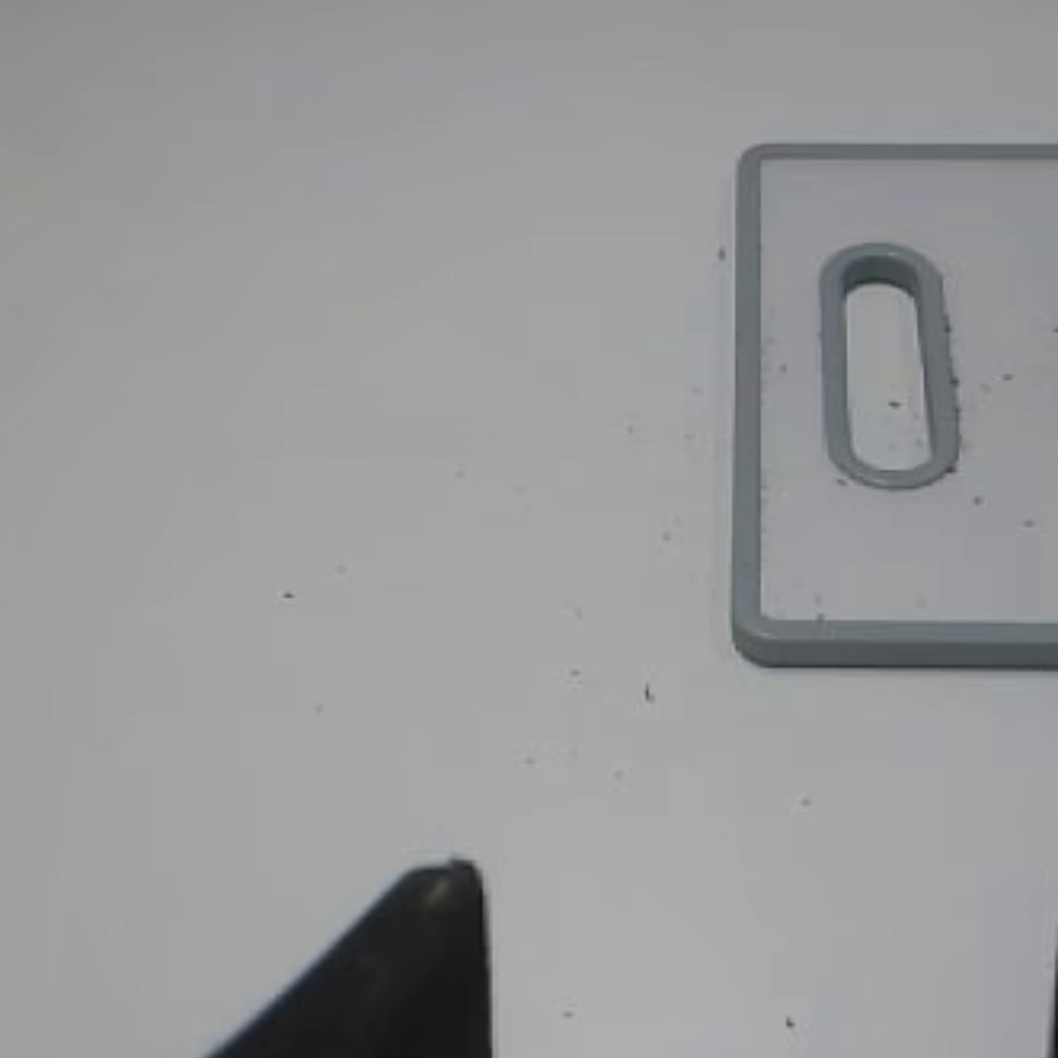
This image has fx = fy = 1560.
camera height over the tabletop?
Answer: The camera is 342 mm above the tabletop.
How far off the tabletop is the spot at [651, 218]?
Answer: The spot at [651, 218] is 0 mm above the tabletop.
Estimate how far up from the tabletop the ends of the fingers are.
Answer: The fingertips are 229 mm off the tabletop.
